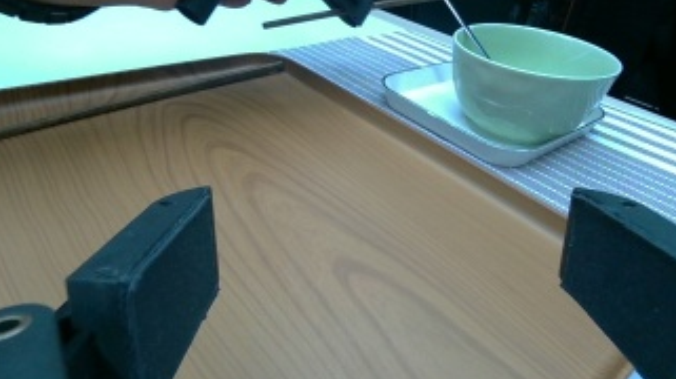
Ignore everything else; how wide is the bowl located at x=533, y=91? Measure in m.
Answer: 0.104m
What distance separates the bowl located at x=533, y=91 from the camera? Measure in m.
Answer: 0.303m
